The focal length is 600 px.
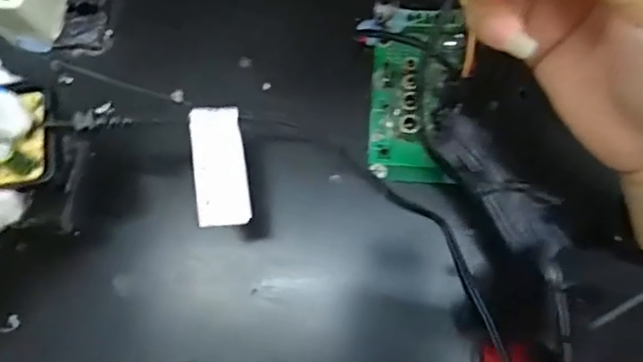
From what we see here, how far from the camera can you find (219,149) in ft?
0.761

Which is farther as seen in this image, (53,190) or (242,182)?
(53,190)

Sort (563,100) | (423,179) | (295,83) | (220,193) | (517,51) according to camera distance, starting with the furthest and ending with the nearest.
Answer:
1. (295,83)
2. (423,179)
3. (220,193)
4. (563,100)
5. (517,51)

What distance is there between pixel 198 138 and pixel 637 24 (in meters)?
0.153

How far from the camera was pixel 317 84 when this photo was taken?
340mm

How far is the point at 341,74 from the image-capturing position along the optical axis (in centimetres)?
33.9

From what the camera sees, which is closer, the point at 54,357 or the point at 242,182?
the point at 242,182

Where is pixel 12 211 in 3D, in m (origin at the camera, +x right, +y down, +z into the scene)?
(-0.111, 0.011, 0.217)

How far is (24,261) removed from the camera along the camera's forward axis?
0.265 meters

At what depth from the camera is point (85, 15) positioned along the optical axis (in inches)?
11.35

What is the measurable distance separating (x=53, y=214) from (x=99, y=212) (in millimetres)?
20

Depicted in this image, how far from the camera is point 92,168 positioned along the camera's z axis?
27.5 centimetres

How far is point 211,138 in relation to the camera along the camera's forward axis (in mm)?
232

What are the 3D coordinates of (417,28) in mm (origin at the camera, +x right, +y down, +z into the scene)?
(43, -69, 269)

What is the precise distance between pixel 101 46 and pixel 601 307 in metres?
0.241

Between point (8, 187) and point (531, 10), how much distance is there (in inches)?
7.50

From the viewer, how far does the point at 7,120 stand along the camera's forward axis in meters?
0.206

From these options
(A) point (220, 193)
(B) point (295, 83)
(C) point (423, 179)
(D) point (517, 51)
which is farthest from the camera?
(B) point (295, 83)

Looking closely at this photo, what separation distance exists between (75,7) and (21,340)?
156mm

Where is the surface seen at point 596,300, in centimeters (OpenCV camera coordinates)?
(7.8, 3.4, 16.9)

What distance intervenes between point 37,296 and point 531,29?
0.755ft

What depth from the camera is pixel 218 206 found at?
22.7 cm
